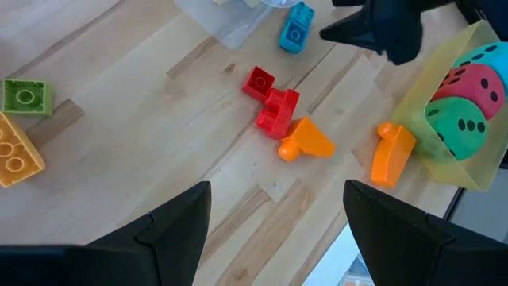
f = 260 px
A crop window starts centred on the image; to bring it closer to the green block at pixel (27, 94), should it slide right or left? left
After a horizontal flip of this photo, the gripper would be on which side of the green block at pixel (27, 94): left or right? left
